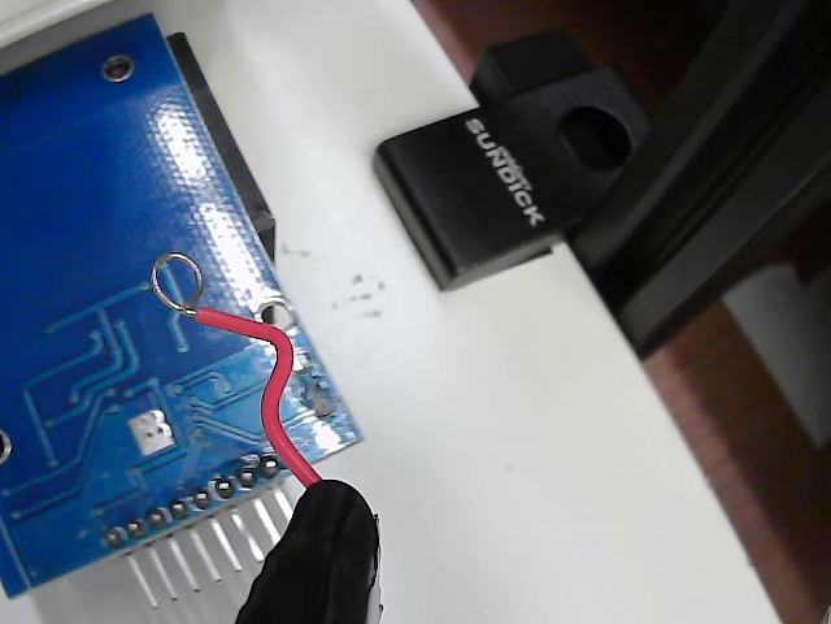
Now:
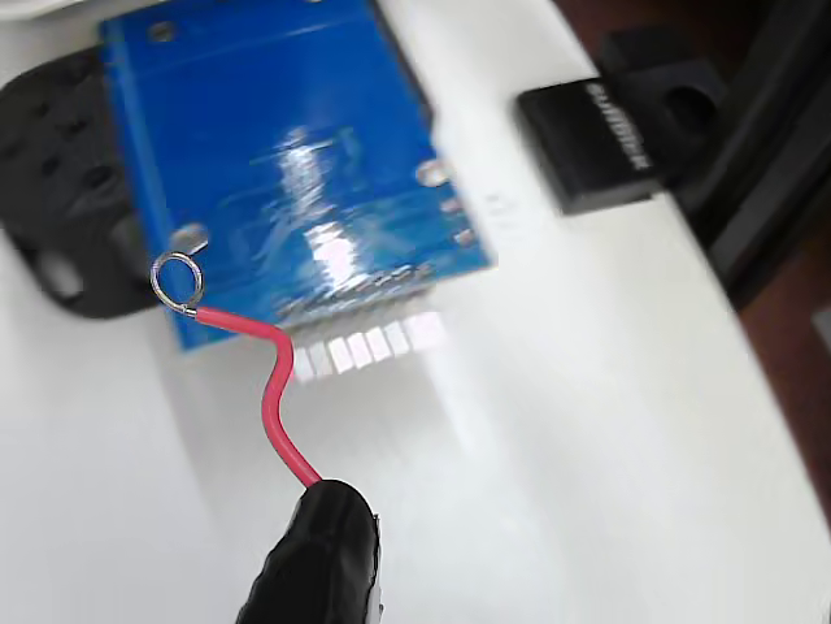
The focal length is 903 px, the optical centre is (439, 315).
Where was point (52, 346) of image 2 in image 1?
out of view
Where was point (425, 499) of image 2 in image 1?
out of view
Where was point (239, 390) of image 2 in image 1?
hidden
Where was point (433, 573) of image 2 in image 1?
out of view
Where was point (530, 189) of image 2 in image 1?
[401, 261]
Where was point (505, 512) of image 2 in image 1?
out of view
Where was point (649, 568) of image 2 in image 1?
out of view
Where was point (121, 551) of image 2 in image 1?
out of view
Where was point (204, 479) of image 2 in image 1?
out of view
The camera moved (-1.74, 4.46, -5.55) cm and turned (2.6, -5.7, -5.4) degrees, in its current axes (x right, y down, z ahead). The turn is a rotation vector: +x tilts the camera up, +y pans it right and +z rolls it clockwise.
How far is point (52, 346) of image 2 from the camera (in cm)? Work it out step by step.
Same point in image 1: out of view, so can't triangulate
Estimated depth ≈ 29.0 cm
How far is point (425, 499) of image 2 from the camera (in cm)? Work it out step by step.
Same point in image 1: out of view, so can't triangulate
Estimated depth ≈ 28.7 cm
